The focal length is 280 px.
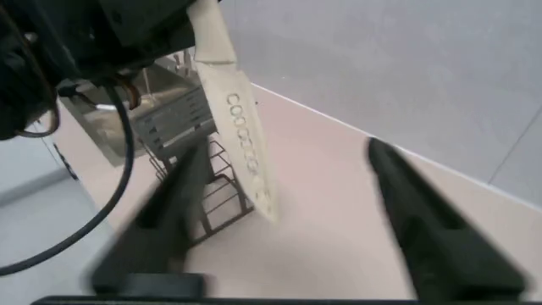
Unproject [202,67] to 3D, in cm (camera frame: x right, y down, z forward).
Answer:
(-4.0, -5.0, 16.3)

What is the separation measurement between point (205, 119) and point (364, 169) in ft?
1.399

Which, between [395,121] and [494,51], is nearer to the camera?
[494,51]

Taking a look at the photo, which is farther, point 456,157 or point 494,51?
point 456,157

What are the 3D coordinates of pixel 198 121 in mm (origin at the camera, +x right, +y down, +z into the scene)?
(-110, -48, 425)

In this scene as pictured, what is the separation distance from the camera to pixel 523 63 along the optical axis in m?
0.431

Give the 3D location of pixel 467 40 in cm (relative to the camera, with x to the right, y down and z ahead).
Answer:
(33.6, -19.3, 46.8)

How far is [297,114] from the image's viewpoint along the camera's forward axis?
2.802 feet

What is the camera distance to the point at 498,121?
48.7 centimetres

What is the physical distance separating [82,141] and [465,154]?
0.921m

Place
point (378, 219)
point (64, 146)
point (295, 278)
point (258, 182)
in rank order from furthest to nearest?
point (64, 146), point (378, 219), point (295, 278), point (258, 182)

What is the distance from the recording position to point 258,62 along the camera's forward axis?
86.3 cm

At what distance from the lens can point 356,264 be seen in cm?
46.3

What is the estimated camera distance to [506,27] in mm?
427

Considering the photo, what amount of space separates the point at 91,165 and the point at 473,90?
2.703 feet

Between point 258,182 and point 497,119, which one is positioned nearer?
point 258,182

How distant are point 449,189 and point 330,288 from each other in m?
0.356

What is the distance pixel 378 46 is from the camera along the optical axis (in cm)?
57.9

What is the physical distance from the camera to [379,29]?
0.562 meters

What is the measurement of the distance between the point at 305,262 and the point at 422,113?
0.387m

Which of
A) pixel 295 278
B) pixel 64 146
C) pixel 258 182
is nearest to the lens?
pixel 258 182

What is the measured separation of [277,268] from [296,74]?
0.522 metres

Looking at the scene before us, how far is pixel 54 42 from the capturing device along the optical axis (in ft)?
0.586
